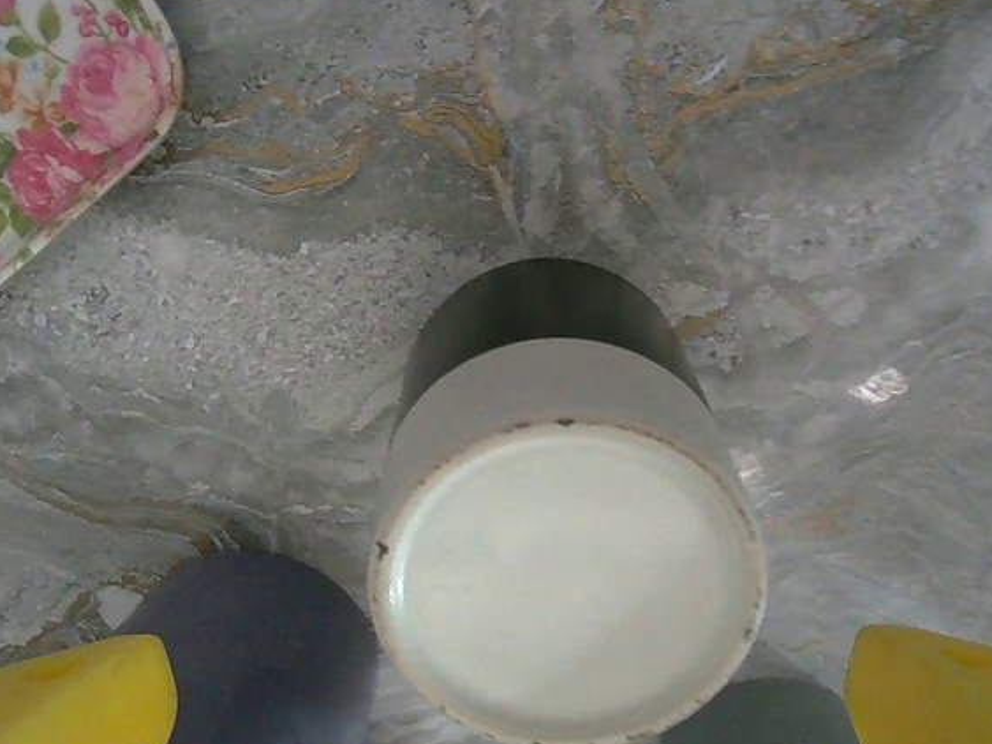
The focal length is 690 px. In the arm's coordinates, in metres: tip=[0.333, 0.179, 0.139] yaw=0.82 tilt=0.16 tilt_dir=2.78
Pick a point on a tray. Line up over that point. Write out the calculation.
Tray: at (62, 76)
Where the gripper would land: (518, 575)
Offset right in the picture ≈ -0.125 m
Offset up in the picture ≈ 0.094 m
Picture right, in the arm's axes = (cos(yaw), sin(yaw)) = (cos(0.82), sin(0.82)) = (0.682, 0.731)
Picture up, in the arm's axes = (-sin(yaw), cos(yaw)) = (-0.731, 0.682)
Move = offset right × picture right + offset up × picture up = -0.125 × (0.682, 0.731) + 0.094 × (-0.731, 0.682) = (-0.154, -0.027) m
Target = tip + move = (0.333, 0.179) + (-0.154, -0.027) = (0.179, 0.152) m
Length of the move = √((-0.154)² + (-0.027)²) = 0.156 m
Lined up already (within 0.02 m)? 0.156 ≥ 0.02, so no
